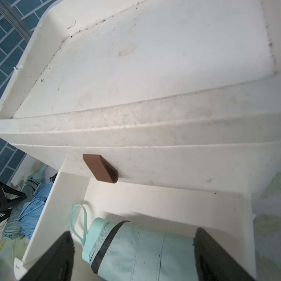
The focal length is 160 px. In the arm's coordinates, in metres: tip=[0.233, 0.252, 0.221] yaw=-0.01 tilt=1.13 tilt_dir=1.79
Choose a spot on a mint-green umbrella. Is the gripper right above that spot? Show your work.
Mint-green umbrella: at (146, 253)
Where the gripper would land: (169, 249)
Offset right in the picture ~ -0.026 m
Offset up in the picture ~ -0.003 m
Picture right, in the arm's axes = (cos(yaw), sin(yaw)) = (cos(-0.01), sin(-0.01)) = (1.000, -0.010)
Picture up, in the arm's axes = (-sin(yaw), cos(yaw)) = (0.010, 1.000)
Move = offset right * picture right + offset up * picture up = -0.026 * (1.000, -0.010) + (-0.003) * (0.010, 1.000) = (-0.026, -0.003) m
Goal = tip + move = (0.233, 0.252) + (-0.026, -0.003) = (0.207, 0.249) m
Distance to move = sqrt((-0.026)**2 + (-0.003)**2) = 0.026 m
Lined up (within 0.02 m)? 0.026 >= 0.02, so no
